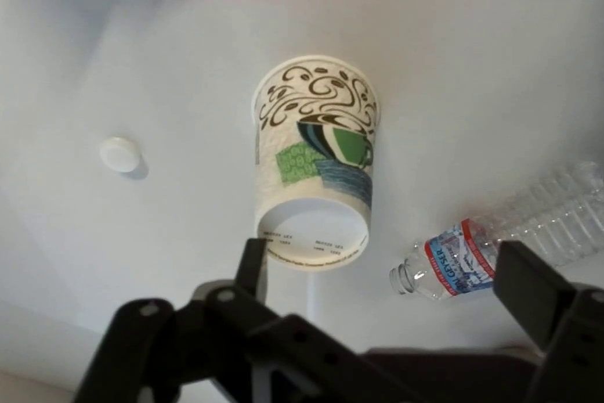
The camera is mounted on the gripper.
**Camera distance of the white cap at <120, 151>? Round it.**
It's roughly 0.32 m from the lens.

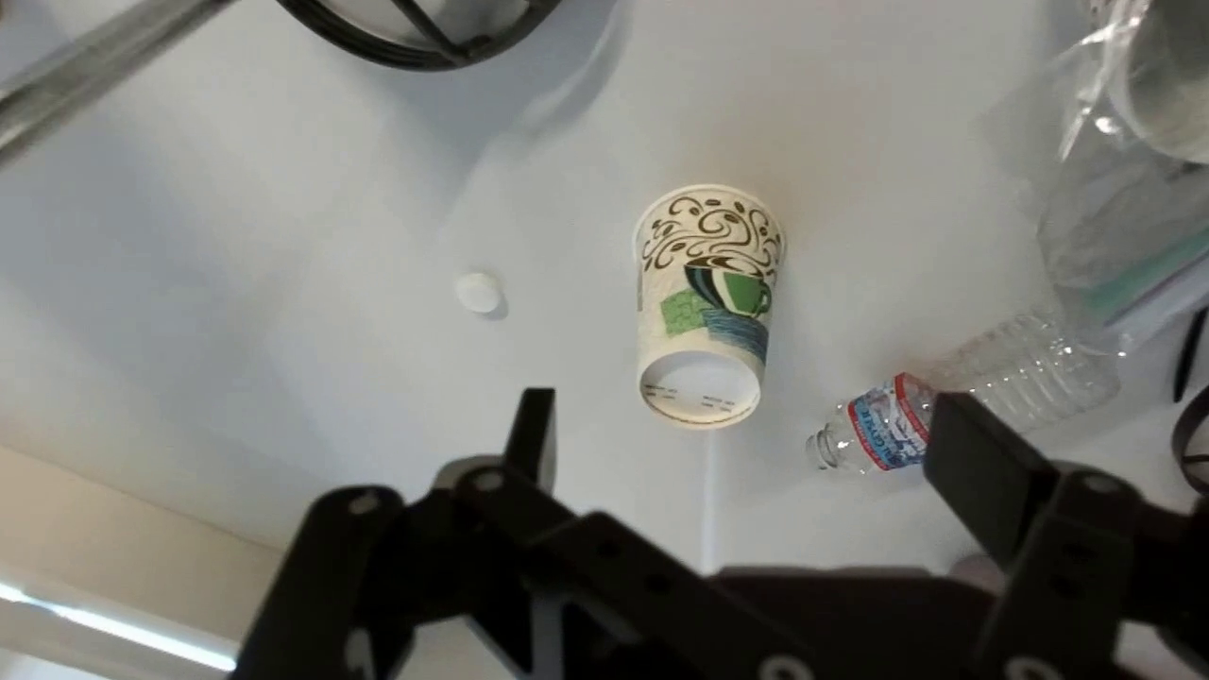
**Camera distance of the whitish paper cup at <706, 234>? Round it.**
It's roughly 0.36 m from the lens.

